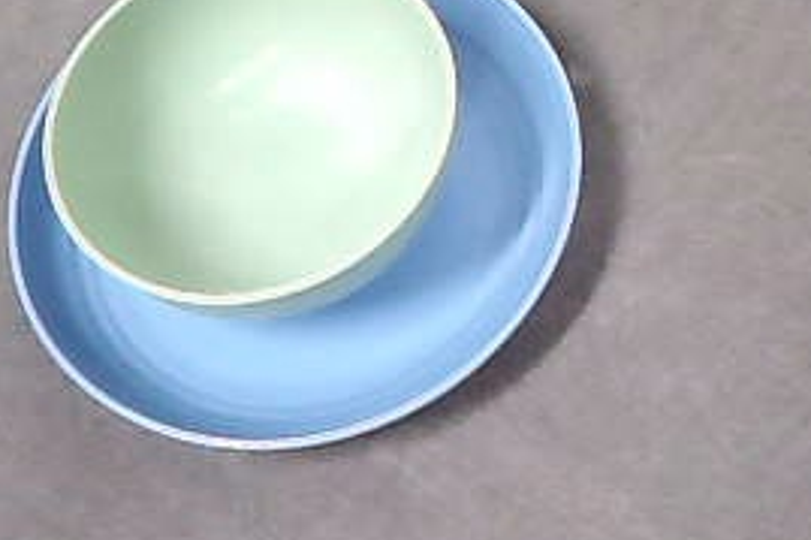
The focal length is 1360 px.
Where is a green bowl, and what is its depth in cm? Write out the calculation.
Pixel: (248, 125)
Edge pixels: (46, 125), (453, 125)
Size in the image = 453 - 46 = 407 px
Actual size ≈ 13.8 cm
Depth = focal length * actual size / size in the image = 1360 * 13.8 / 407 = 46.1 cm
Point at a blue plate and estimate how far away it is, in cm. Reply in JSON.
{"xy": [336, 372], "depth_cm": 45.3}
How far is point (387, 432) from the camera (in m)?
0.446
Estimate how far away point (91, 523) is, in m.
0.452
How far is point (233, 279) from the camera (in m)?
0.462
